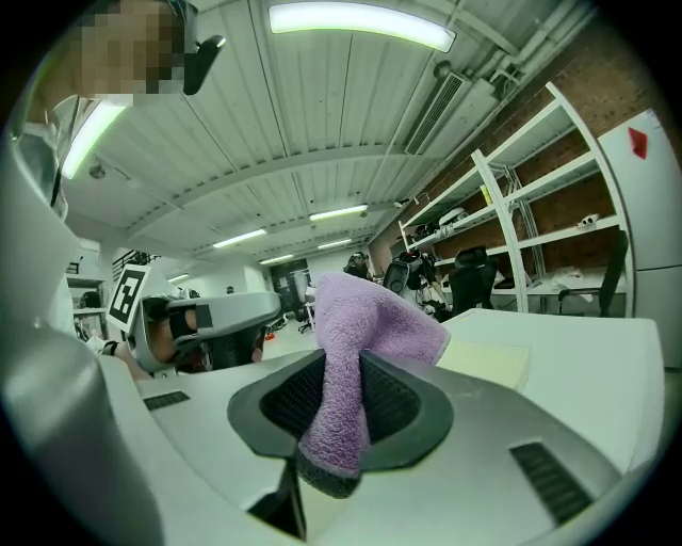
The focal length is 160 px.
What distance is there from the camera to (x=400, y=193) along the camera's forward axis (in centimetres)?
384.8

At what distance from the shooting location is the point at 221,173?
176.2 centimetres

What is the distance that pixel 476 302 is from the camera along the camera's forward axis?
1.189m

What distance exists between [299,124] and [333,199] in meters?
2.038

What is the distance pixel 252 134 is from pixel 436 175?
3052 mm

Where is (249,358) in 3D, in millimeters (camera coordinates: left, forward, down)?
(109, 160, 105)

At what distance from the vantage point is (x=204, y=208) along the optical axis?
2.276 metres

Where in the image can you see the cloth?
[357,342]

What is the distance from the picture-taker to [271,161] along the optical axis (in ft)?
6.181

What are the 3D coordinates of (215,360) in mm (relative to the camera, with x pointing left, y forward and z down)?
(142, 138, 101)

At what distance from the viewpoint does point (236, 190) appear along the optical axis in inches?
87.33

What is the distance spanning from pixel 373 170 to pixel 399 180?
883 millimetres

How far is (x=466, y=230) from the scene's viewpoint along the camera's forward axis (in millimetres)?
2241

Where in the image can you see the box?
(485,364)

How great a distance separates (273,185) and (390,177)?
2.333 metres

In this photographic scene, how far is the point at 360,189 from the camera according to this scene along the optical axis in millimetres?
3300

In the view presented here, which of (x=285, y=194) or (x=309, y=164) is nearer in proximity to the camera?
(x=309, y=164)

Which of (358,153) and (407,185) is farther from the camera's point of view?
(407,185)

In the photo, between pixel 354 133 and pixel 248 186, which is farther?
pixel 248 186
